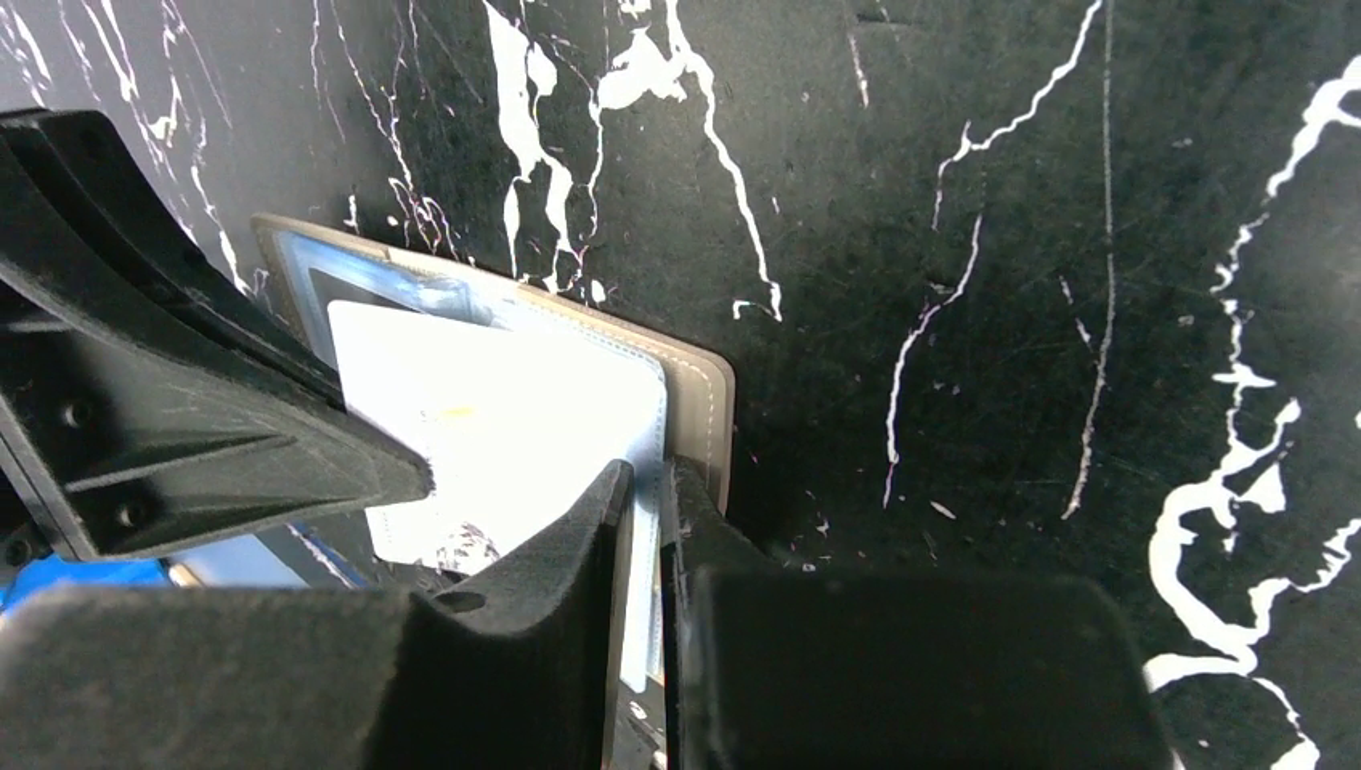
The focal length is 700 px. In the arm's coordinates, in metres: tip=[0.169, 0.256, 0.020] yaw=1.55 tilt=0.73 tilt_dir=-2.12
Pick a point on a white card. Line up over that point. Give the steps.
White card: pixel (522, 408)
Where the gripper would land: (653, 467)
Gap right in the image ≈ -0.036 m
Gap up in the image ≈ 0.005 m
Image right, in the arm's axes = (cos(yaw), sin(yaw)) = (cos(1.55), sin(1.55)) = (0.021, 1.000)
Image up, in the arm's axes = (-sin(yaw), cos(yaw)) = (-1.000, 0.021)
Move = gap right × image right + gap up × image up = -0.036 × (0.021, 1.000) + 0.005 × (-1.000, 0.021) = (-0.006, -0.036) m
Target = tip + move = (0.169, 0.256) + (-0.006, -0.036) = (0.163, 0.220) m
Distance to move = √((-0.006)² + (-0.036)²) = 0.036 m
Lined up before moving (within 0.02 m)? 0.036 ≥ 0.02, so no
